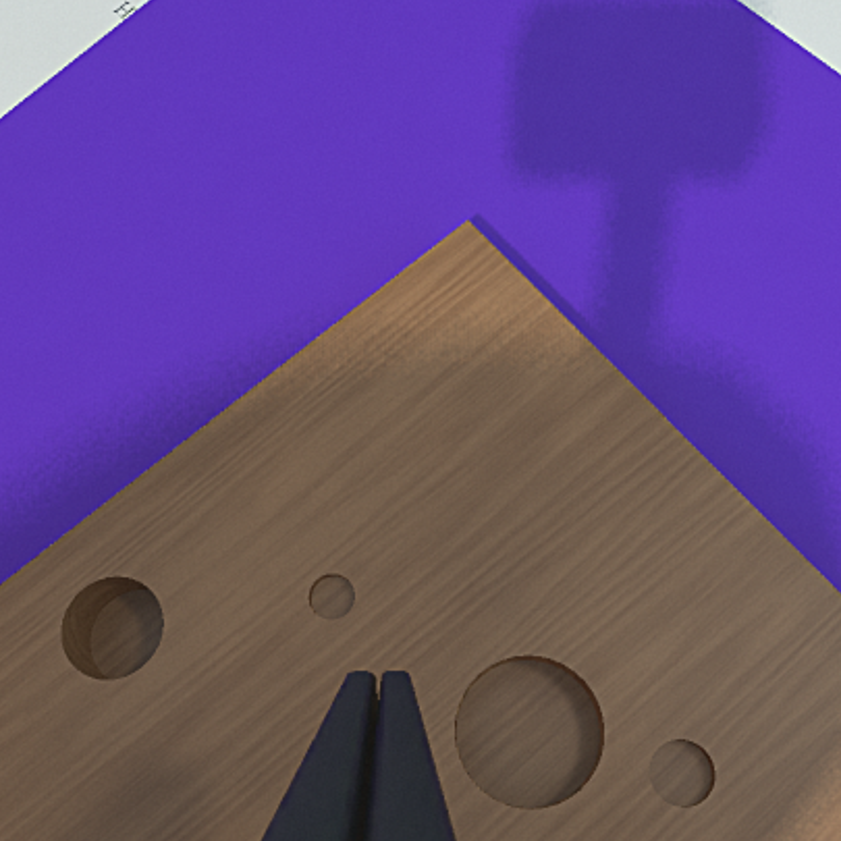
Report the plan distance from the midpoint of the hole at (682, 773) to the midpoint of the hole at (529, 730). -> around 33mm
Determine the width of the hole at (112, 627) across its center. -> around 23mm
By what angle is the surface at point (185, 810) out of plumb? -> around 90°
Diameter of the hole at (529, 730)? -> around 32mm
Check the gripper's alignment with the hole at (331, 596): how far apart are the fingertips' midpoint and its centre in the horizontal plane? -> around 36mm
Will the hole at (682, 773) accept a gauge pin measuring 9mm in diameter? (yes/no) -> yes
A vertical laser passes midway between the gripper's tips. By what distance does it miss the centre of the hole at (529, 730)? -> around 23mm
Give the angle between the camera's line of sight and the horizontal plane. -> around 69°
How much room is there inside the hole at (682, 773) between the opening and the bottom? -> around 4mm
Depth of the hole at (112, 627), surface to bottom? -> around 17mm
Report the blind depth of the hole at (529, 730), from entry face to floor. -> around 9mm
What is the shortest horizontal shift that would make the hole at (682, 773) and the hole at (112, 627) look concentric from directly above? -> around 129mm
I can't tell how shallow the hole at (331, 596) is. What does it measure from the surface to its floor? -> around 3mm
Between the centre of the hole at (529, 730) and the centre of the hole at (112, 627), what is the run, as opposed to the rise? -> around 96mm
